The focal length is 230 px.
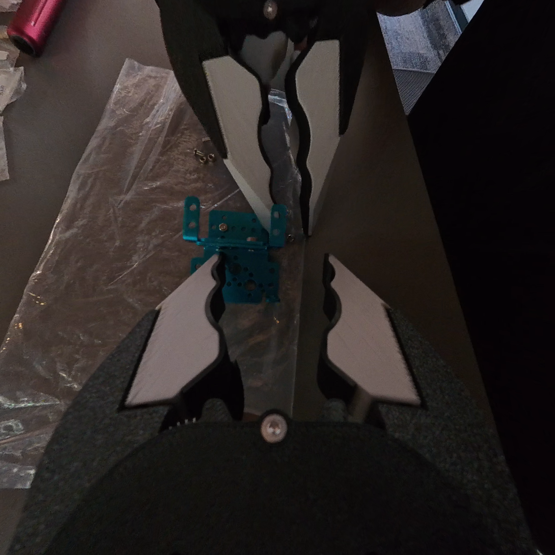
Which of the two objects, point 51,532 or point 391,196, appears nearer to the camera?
point 51,532

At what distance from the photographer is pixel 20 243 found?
0.156 m

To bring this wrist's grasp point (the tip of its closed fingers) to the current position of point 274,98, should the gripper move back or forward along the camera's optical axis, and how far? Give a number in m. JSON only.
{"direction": "forward", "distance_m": 0.059}

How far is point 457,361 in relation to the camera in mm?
160

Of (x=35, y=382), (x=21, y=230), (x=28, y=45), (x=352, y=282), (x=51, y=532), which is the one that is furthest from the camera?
(x=28, y=45)

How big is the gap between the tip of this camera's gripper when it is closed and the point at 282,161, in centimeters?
9.2

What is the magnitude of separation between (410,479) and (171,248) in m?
0.167

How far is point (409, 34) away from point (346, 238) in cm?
217.9

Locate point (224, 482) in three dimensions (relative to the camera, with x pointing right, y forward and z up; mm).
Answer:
(-10, 43, -38)

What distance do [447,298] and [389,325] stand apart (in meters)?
0.124

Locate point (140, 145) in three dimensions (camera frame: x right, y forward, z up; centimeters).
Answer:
(-10.9, 18.5, 10.5)

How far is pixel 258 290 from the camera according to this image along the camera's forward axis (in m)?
0.150

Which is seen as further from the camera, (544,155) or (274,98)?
(274,98)

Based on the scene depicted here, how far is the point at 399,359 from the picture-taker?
7.1cm

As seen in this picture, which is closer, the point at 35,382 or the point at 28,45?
the point at 35,382

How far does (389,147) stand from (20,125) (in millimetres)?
301

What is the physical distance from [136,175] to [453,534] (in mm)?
229

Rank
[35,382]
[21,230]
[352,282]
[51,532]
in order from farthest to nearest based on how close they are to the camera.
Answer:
[21,230] > [35,382] > [352,282] > [51,532]

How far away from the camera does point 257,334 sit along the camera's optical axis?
0.153m

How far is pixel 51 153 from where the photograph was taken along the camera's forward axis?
0.176 meters

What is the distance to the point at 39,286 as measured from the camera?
5.87 inches

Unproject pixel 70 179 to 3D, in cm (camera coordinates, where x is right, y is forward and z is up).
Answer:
(-15.3, 17.2, 7.3)

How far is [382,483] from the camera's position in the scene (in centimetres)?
4.4

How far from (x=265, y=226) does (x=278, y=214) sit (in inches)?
0.72

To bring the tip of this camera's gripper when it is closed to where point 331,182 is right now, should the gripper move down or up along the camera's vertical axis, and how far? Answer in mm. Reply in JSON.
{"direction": "up", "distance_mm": 64}

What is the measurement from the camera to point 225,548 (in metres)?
0.037

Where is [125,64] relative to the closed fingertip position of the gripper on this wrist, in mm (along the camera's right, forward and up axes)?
(-135, 54, 174)
